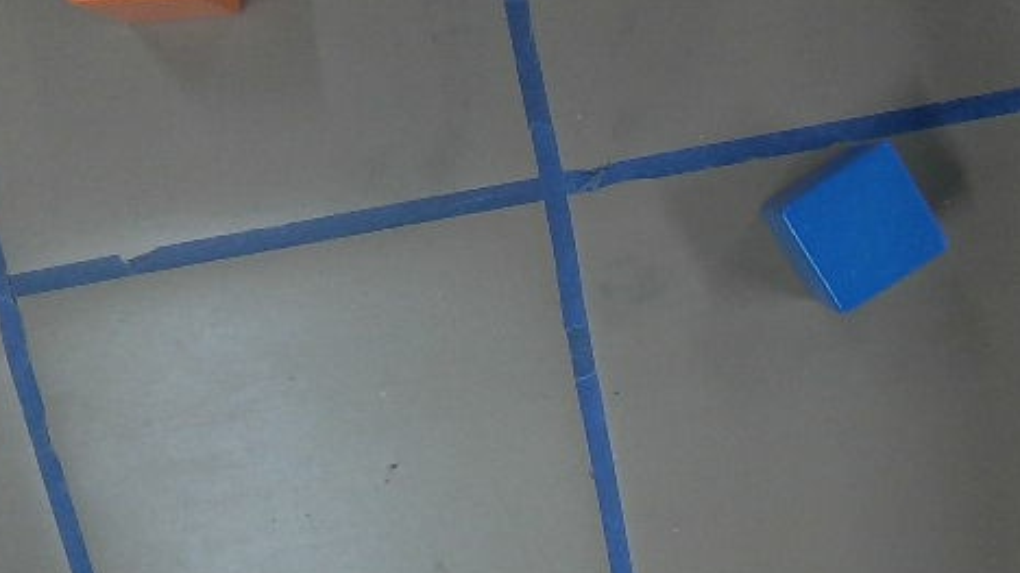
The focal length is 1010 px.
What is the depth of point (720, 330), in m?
0.449
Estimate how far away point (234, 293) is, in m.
0.444
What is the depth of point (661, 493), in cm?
46.5
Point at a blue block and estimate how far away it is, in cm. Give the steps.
Position in the image: (853, 225)
Edges: (794, 264), (919, 189)
Size in the image = sqrt((919 - 794)^2 + (264 - 189)^2) = 146 px
Physical size: about 5.4 cm
Distance = focal length * physical size / size in the image = 1010 * 5.4 / 146 = 37.4 cm
